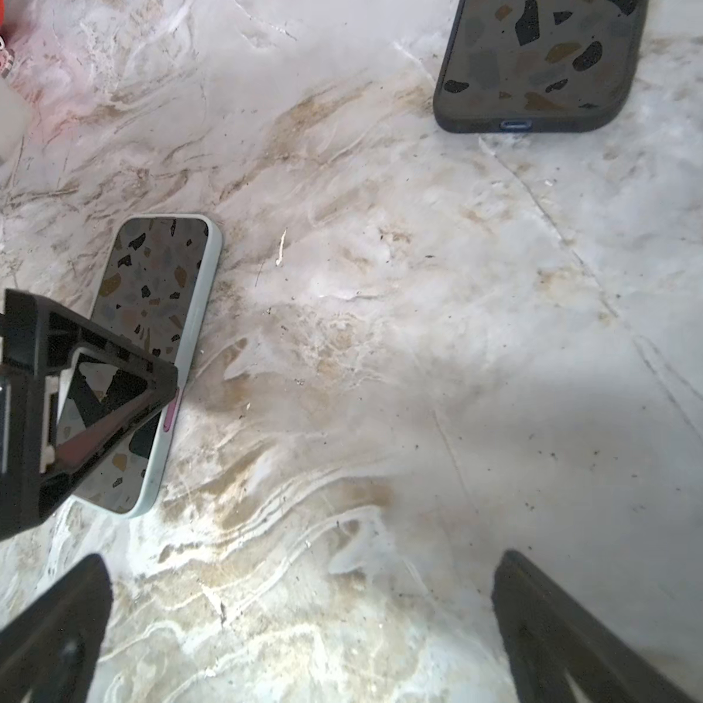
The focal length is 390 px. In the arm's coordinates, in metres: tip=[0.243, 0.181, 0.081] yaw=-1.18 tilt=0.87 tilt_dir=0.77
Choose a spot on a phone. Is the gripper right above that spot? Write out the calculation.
Phone: at (539, 60)
Going straight down, the gripper lands at: (368, 541)
Offset right in the picture ≈ 0.087 m
Offset up in the picture ≈ 0.177 m
Picture right, in the arm's axes = (cos(yaw), sin(yaw)) = (cos(-1.18), sin(-1.18)) = (0.381, -0.925)
Picture up, in the arm's axes = (-sin(yaw), cos(yaw)) = (0.925, 0.381)
Move = offset right × picture right + offset up × picture up = 0.087 × (0.381, -0.925) + 0.177 × (0.925, 0.381) = (0.197, -0.013) m
New position = tip + move = (0.243, 0.181) + (0.197, -0.013) = (0.440, 0.168) m
Length of the move = √(0.197² + (-0.013)²) = 0.197 m
Lined up (within 0.02 m)? 0.197 ≥ 0.02, so no
